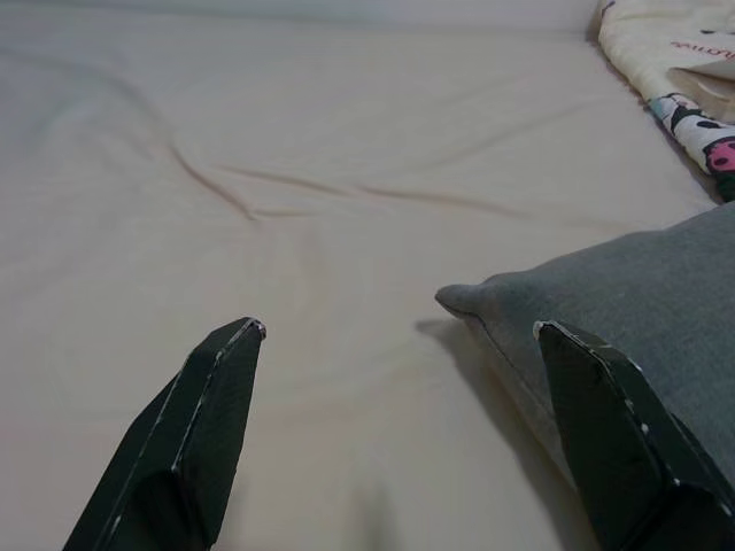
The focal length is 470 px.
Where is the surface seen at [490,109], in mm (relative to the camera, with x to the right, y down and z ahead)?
(151, -209, 596)

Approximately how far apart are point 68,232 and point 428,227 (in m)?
0.302

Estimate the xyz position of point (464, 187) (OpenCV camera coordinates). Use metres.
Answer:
(0.091, -0.085, 0.461)

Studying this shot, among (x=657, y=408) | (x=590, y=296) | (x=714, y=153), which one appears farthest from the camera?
(x=714, y=153)

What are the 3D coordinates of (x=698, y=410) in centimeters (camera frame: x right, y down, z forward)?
(12.5, 5.2, 17.9)

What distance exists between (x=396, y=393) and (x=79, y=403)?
0.188m

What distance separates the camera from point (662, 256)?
24.0 cm

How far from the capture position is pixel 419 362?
0.309m

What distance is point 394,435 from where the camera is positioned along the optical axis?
27.2 cm

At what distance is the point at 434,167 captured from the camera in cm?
48.4

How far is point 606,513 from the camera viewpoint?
0.259ft

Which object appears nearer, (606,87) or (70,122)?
(70,122)

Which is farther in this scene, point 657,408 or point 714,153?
point 714,153

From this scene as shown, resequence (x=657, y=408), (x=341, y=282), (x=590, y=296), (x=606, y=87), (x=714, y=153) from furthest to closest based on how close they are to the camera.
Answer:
1. (x=606, y=87)
2. (x=714, y=153)
3. (x=341, y=282)
4. (x=590, y=296)
5. (x=657, y=408)

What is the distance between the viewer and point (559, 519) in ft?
0.782

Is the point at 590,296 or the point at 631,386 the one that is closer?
the point at 631,386

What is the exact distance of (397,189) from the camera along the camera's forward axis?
45.1cm

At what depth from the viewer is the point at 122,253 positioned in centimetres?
37.0

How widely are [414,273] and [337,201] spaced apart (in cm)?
11.3

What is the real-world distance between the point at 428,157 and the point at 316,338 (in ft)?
0.858

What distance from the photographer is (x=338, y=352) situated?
0.311 meters

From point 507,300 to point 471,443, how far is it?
86 mm

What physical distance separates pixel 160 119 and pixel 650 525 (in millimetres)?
574
